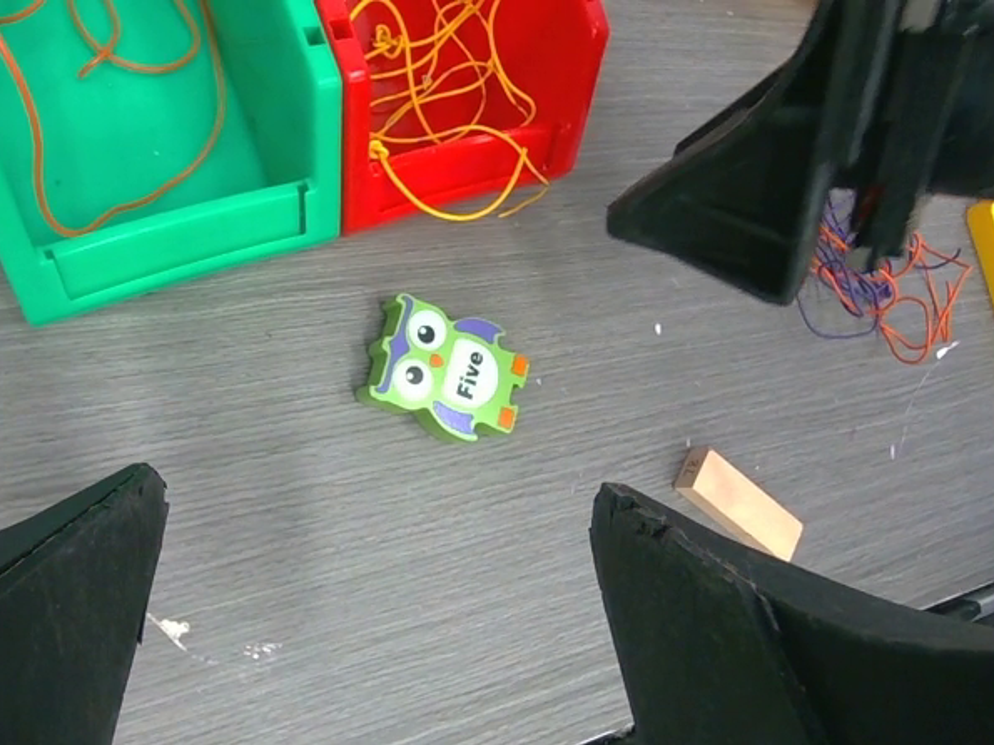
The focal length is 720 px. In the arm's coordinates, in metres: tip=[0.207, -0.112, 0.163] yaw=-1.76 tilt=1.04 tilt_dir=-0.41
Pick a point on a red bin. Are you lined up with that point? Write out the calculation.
Red bin: at (535, 49)
Going straight down, the gripper lands at: (246, 494)
Error right in the image ≈ 0.101 m
Error up in the image ≈ 0.178 m
Image right, in the arm's axes = (cos(yaw), sin(yaw)) = (cos(-1.76), sin(-1.76)) = (-0.188, -0.982)
Image up, in the arm's axes = (-sin(yaw), cos(yaw)) = (0.982, -0.188)
Move = error right · image right + error up · image up = 0.101 · (-0.188, -0.982) + 0.178 · (0.982, -0.188) = (0.156, -0.133) m
New position = tip + move = (0.207, -0.112) + (0.156, -0.133) = (0.363, -0.245) m
Length of the move = √(0.156² + (-0.133)²) = 0.205 m
Lined up (within 0.02 m)? 0.205 ≥ 0.02, so no
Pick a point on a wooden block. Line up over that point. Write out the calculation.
Wooden block: at (717, 488)
Going straight down, the gripper lands at: (246, 494)
Error right in the image ≈ 0.236 m
Error up in the image ≈ 0.001 m
Image right, in the arm's axes = (cos(yaw), sin(yaw)) = (cos(-1.76), sin(-1.76)) = (-0.188, -0.982)
Image up, in the arm's axes = (-sin(yaw), cos(yaw)) = (0.982, -0.188)
Move = error right · image right + error up · image up = 0.236 · (-0.188, -0.982) + 0.001 · (0.982, -0.188) = (-0.043, -0.232) m
New position = tip + move = (0.207, -0.112) + (-0.043, -0.232) = (0.164, -0.344) m
Length of the move = √((-0.043)² + (-0.232)²) = 0.236 m
Lined up before the move (within 0.02 m)? 0.236 ≥ 0.02, so no
